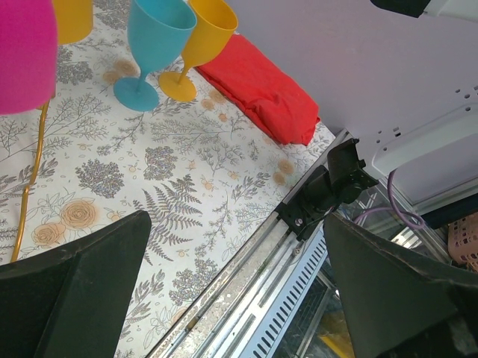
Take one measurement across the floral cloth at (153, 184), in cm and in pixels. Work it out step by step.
Physical size ≈ 34.7 cm
Opposite edges: (54, 99), (233, 253)
Size in the image = √((233 − 54)² + (253 − 99)²) = 236 px
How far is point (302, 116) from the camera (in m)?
0.672
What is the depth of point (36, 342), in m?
0.071
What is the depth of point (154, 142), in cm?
46.9
